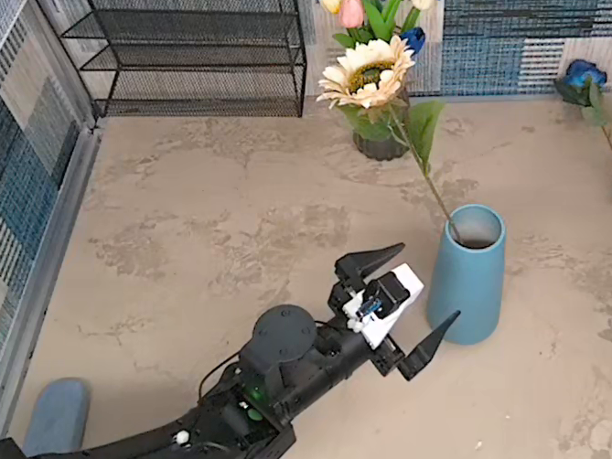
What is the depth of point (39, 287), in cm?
104.2
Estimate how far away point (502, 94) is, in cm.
128.6
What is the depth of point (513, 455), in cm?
85.4
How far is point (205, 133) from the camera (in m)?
1.196
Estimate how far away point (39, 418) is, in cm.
85.4
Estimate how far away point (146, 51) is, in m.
1.177
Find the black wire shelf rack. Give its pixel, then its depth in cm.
(157, 13), 113.0 cm
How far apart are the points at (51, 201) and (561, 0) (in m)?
0.905
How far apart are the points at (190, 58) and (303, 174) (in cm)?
28.8
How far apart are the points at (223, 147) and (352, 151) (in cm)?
22.0
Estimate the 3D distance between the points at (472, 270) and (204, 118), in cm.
63.2
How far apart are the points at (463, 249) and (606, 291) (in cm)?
32.0
